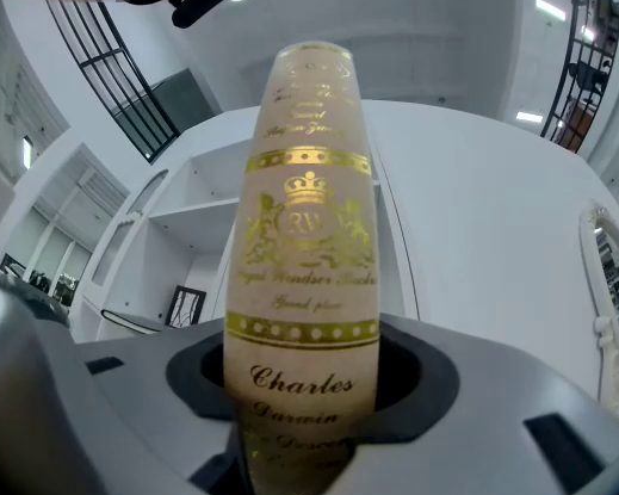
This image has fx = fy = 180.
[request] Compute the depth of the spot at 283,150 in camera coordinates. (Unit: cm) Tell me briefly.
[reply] The distance from the camera to the spot at 283,150 is 6 cm.
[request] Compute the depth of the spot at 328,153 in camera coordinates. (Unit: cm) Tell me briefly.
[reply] The distance from the camera to the spot at 328,153 is 6 cm.
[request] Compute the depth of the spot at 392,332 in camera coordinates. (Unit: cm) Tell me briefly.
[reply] The distance from the camera to the spot at 392,332 is 7 cm.
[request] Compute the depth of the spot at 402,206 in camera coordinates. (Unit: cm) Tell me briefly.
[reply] The distance from the camera to the spot at 402,206 is 27 cm.
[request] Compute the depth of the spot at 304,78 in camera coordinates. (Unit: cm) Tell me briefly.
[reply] The distance from the camera to the spot at 304,78 is 7 cm.
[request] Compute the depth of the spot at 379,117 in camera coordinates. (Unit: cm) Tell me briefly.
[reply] The distance from the camera to the spot at 379,117 is 91 cm.
